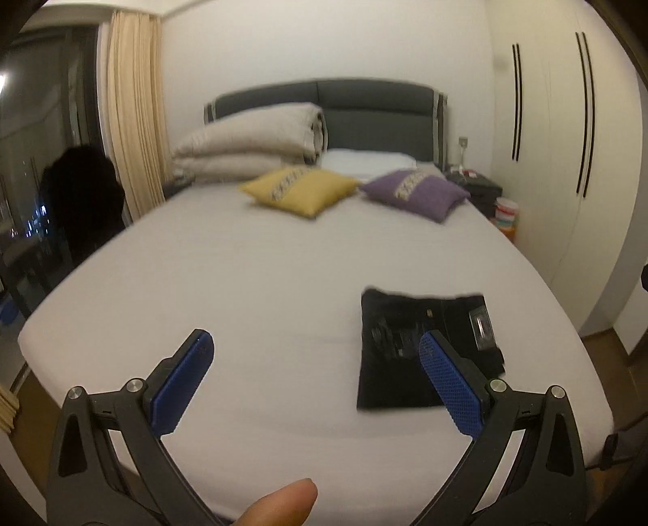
What's the as-the-crow-flies distance from the point at column 362, row 458 to the point at column 188, row 125 (cm)? Digits only.
280.4
Checking: how far is the point at column 354, row 160 from my camera right now (cm)? Digits only.
160.2
How far away from the viewer does the point at column 416, row 134 sit (cm)? Digits only.
177.2
For this image, determine the depth of the point at column 188, row 125. I need it in cm. Digits only.
204.2
From the camera, how far is the point at column 395, row 287 (cm)? Digits only.
56.5
Estimate depth: the point at column 441, row 275. I need it in cm. Digits only.
59.2
Range to the point at column 362, row 458 (cm)? Digits only.
25.5
How far from the camera would you say the point at column 224, row 216 is (cm)? Digits only.
103.3
